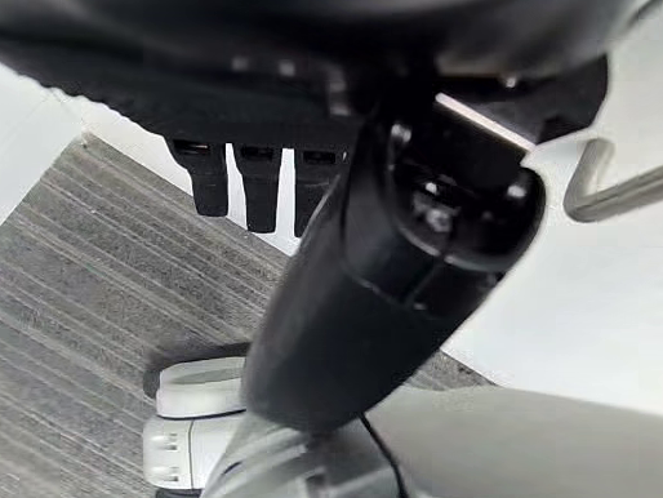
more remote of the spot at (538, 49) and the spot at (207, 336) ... the spot at (207, 336)
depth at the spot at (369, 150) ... 5 centimetres
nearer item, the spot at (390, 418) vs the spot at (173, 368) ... the spot at (390, 418)
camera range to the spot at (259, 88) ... 5 centimetres
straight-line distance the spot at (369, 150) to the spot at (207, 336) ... 56 centimetres
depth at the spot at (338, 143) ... 7 centimetres
